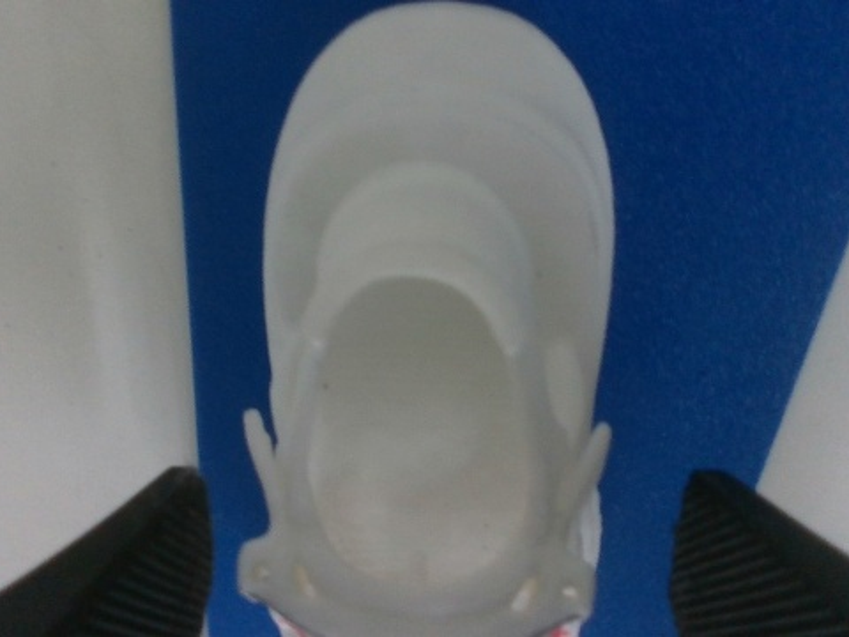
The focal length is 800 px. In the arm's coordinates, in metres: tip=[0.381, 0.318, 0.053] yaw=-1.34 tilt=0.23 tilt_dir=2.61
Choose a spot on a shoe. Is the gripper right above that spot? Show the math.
Shoe: pixel (439, 319)
Where the gripper would land: (461, 404)
Error right in the image ≈ -0.004 m
Error up in the image ≈ 0.017 m
Image right, in the arm's axes = (cos(yaw), sin(yaw)) = (cos(-1.34), sin(-1.34)) = (0.229, -0.973)
Image up, in the arm's axes = (-sin(yaw), cos(yaw)) = (0.973, 0.229)
Move = error right × image right + error up × image up = -0.004 × (0.229, -0.973) + 0.017 × (0.973, 0.229) = (0.016, 0.008) m
Goal = tip + move = (0.381, 0.318) + (0.016, 0.008) = (0.397, 0.326) m
Length of the move = √(0.016² + 0.008²) = 0.018 m
Lined up (within 0.02 m)? 0.018 < 0.02, so yes
